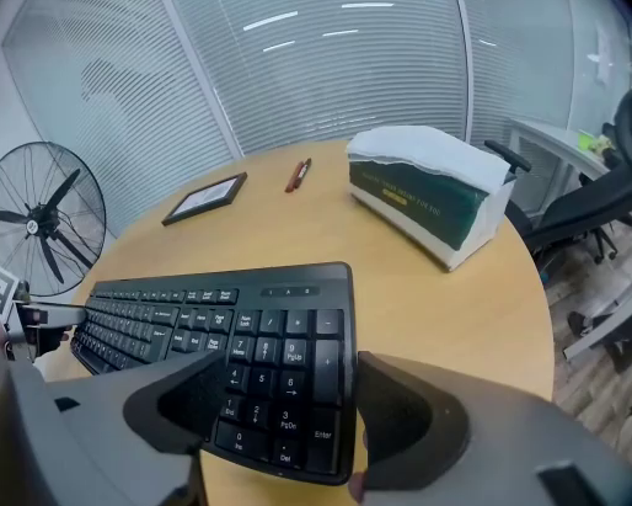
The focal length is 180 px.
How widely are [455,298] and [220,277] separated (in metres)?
0.199

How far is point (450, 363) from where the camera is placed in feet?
0.334

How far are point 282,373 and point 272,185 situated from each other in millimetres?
348

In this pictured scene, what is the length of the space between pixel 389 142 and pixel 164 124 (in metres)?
0.912

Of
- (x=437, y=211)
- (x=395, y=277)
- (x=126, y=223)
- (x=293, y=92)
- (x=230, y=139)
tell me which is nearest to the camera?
(x=437, y=211)

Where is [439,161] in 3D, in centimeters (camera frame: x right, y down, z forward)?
(9.3, -6.7, 12.2)

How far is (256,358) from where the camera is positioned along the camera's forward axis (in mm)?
101

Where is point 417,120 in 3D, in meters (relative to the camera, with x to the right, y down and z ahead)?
(0.445, -0.562, 0.668)

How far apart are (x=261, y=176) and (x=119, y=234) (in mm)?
1247

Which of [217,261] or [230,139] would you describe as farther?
[230,139]

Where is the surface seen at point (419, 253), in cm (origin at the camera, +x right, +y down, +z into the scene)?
(10.2, -0.1, 17.3)

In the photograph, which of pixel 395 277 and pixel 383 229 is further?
pixel 383 229

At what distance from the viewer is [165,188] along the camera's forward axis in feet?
2.411

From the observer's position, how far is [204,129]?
0.609 metres

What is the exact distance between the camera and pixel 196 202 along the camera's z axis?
1.284 feet

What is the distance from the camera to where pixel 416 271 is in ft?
0.525

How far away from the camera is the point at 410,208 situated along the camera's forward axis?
164 millimetres

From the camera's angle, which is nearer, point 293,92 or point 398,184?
point 398,184

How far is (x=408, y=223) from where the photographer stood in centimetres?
17.3

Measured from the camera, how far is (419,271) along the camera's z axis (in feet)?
0.523

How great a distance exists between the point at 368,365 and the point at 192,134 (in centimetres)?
93.6

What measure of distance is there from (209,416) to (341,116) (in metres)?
0.871

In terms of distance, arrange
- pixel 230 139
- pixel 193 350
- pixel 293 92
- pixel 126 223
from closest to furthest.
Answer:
pixel 193 350 → pixel 293 92 → pixel 230 139 → pixel 126 223
